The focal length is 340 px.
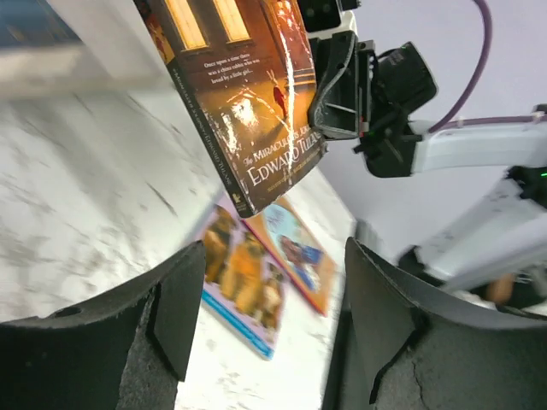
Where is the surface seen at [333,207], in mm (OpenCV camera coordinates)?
(131, 2, 798)

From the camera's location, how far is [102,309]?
75 mm

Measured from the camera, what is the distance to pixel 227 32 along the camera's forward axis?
0.204 meters

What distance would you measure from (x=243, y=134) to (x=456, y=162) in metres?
0.348

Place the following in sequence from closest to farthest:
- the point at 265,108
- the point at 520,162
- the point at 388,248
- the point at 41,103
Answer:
1. the point at 265,108
2. the point at 41,103
3. the point at 520,162
4. the point at 388,248

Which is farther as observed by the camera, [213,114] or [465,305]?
[213,114]

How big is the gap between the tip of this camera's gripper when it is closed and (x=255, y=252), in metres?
0.306

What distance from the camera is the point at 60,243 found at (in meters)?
0.265

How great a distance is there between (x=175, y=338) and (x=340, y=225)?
0.690m

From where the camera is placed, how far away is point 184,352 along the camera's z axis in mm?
114

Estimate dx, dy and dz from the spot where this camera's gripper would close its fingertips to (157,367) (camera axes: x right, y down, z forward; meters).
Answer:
(-0.031, 0.025, -0.060)

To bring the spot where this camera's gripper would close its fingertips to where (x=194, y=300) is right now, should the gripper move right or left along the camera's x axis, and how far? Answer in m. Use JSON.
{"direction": "left", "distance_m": 0.030}

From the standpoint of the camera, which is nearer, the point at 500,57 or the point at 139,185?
the point at 139,185

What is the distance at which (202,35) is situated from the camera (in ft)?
0.628

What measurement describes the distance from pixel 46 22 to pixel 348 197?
2.649 ft

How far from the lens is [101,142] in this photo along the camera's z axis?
1.145 ft

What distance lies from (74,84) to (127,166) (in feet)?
0.339

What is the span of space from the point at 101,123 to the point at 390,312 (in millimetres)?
371

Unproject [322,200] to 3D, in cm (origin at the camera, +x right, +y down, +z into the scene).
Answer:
(10.0, -1.3, 76.1)

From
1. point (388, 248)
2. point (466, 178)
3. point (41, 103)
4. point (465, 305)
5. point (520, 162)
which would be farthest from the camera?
point (388, 248)

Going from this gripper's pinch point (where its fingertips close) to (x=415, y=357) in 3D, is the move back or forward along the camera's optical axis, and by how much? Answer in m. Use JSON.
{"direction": "back", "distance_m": 0.076}

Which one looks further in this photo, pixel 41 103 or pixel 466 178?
pixel 466 178

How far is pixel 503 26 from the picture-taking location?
25.65 inches

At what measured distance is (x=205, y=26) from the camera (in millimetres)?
192

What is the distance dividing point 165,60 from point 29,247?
17.7cm

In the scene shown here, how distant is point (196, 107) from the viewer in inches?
7.43

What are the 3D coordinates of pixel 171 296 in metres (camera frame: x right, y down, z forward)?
(-0.032, 0.027, 0.100)
